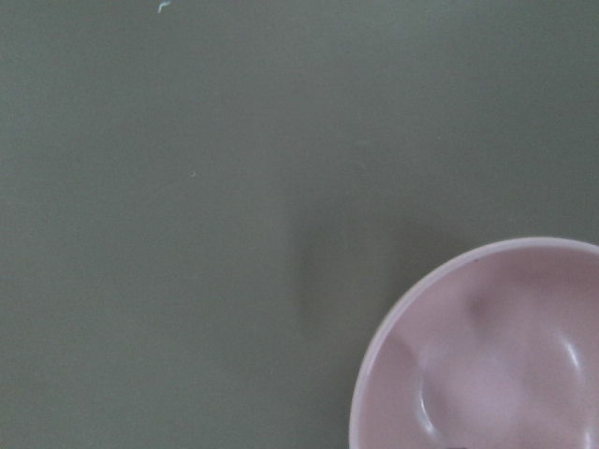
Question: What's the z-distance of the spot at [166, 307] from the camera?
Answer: 20.1 centimeters.

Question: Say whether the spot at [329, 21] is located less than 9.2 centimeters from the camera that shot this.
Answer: No.

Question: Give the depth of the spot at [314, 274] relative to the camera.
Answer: 20.3 centimeters.

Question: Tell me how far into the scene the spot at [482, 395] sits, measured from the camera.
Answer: 19.6 centimeters.

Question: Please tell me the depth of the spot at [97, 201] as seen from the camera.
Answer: 20.4 centimeters.

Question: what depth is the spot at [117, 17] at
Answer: 21.0 centimeters.

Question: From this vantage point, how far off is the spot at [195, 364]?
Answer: 19.9 centimeters.

